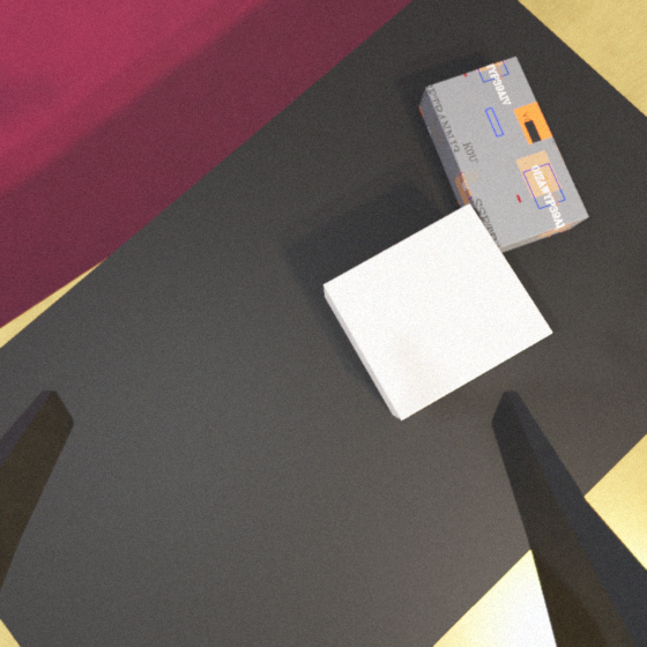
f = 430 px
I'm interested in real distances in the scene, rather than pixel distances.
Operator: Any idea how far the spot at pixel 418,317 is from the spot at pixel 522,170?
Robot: 151 mm
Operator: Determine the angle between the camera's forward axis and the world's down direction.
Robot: 8 deg
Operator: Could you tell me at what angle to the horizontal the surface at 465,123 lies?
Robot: 0 deg
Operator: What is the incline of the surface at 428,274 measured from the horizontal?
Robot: 0 deg
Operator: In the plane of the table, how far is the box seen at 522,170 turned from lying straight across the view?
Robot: 71 deg
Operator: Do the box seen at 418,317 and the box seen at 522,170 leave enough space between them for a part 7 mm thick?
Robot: No
